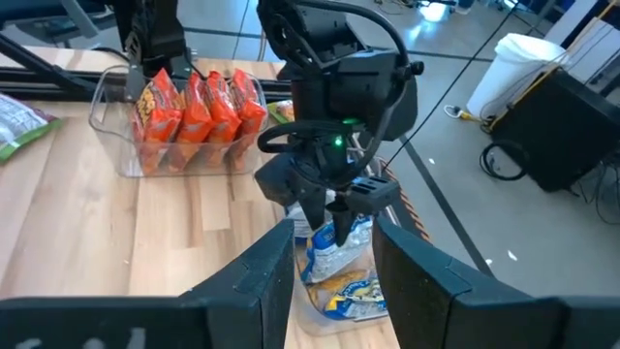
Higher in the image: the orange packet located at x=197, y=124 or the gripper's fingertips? the orange packet located at x=197, y=124
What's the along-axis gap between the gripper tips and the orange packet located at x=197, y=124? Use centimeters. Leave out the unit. 39.0
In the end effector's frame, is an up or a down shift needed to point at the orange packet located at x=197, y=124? down
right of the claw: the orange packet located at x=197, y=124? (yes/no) no
